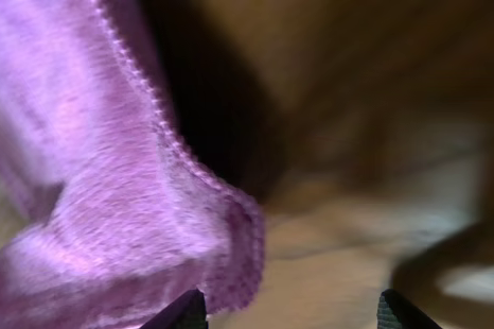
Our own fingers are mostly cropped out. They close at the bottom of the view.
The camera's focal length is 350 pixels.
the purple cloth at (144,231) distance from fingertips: 8.2 cm.
